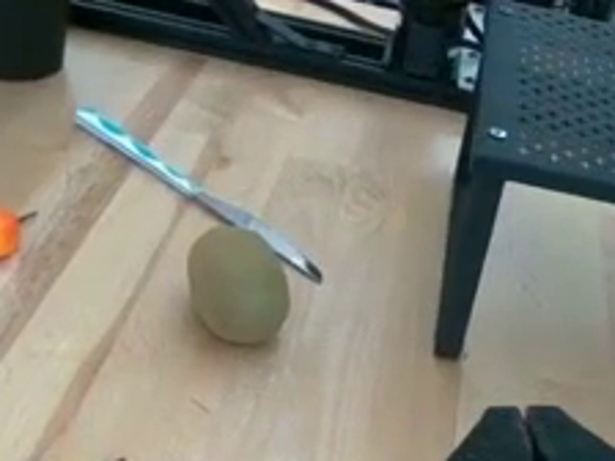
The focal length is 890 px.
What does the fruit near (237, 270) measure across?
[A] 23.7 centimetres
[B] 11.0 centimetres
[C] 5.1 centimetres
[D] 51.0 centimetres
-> C
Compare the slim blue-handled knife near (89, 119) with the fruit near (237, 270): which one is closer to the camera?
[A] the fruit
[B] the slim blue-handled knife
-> A
